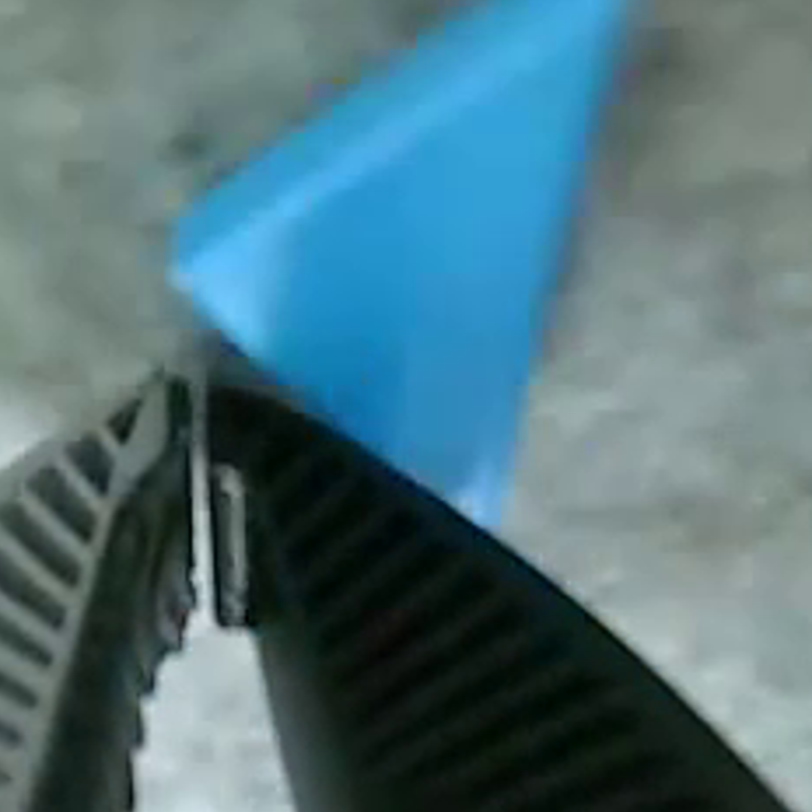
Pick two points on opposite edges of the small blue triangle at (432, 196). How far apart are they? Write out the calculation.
Actual size ≈ 2.3 cm
Endpoints: (268, 154), (566, 232)
Size in the image = √((566 − 268)² + (232 − 154)²) = 308 px
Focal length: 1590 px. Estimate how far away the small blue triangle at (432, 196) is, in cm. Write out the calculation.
Depth = focal length × actual size / size in the image = 1590 × 2.3 / 308 = 11.9 cm
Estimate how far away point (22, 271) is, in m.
0.121
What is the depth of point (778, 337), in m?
0.131
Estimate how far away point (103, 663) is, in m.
0.100
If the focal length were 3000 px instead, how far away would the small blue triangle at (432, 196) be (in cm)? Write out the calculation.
Depth = focal length × actual size / size in the image = 3000 × 2.3 / 308 = 22.4 cm
